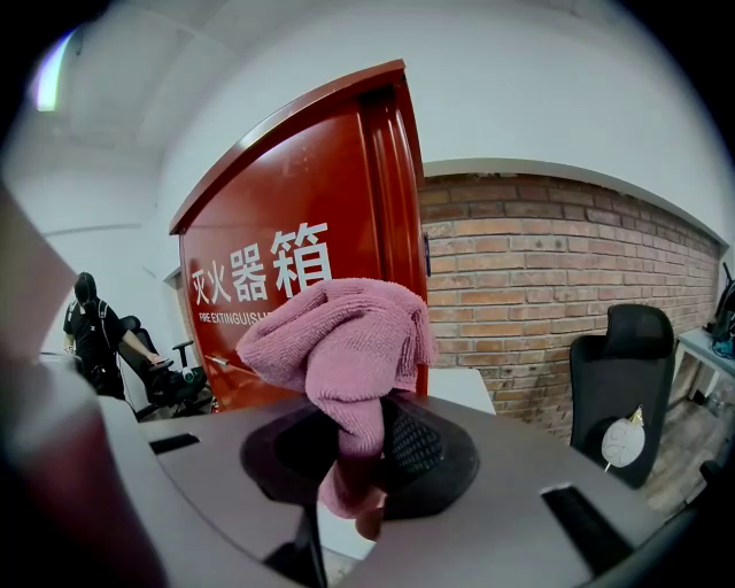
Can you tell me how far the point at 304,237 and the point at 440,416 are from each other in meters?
0.115

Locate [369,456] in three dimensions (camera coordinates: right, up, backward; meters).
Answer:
(0.002, -0.079, -0.071)

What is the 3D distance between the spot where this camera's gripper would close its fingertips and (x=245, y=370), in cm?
13.8

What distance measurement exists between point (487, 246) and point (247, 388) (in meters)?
0.687

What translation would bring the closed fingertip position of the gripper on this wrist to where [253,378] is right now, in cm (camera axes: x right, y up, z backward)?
(-11.3, -2.9, -5.2)

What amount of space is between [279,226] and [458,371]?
2.279 feet

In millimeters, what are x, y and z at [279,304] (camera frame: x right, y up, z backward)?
(-61, -2, -116)

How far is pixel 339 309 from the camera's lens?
0.253 ft

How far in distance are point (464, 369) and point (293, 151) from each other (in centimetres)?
74.1

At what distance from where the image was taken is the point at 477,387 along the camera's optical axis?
472 millimetres

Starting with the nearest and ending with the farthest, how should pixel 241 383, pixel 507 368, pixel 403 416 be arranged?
pixel 403 416 → pixel 241 383 → pixel 507 368

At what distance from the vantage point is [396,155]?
0.071m

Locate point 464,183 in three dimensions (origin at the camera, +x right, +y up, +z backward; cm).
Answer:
(33.0, 39.4, -46.5)

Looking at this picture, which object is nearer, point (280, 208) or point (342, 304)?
point (342, 304)

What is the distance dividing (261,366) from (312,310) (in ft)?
0.127

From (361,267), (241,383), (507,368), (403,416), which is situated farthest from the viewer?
(507,368)

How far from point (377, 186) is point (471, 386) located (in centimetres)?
63.0

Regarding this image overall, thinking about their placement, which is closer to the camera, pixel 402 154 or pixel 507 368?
pixel 402 154

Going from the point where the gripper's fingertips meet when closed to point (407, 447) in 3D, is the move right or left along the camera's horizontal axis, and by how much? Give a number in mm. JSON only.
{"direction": "right", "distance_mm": 26}

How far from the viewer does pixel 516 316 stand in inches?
19.34

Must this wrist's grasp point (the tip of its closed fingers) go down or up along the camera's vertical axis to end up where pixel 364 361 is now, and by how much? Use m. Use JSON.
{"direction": "up", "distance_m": 0.028}

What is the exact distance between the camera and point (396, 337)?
7.8cm

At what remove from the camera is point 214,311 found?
0.161 m

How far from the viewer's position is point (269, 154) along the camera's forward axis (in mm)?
92

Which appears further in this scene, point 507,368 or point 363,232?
point 507,368

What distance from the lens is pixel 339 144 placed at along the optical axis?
0.077 meters

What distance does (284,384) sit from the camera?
0.272ft
